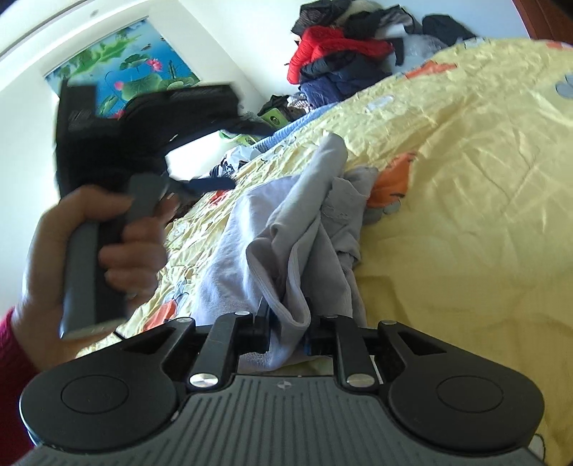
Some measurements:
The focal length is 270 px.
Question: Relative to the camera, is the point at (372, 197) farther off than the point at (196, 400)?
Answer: Yes

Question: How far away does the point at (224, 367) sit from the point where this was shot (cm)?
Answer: 6.2 centimetres

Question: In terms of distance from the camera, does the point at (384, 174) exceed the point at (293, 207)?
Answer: Yes

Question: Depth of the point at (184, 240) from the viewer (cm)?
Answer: 57.2 centimetres

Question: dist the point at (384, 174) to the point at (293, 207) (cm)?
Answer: 13.5 centimetres

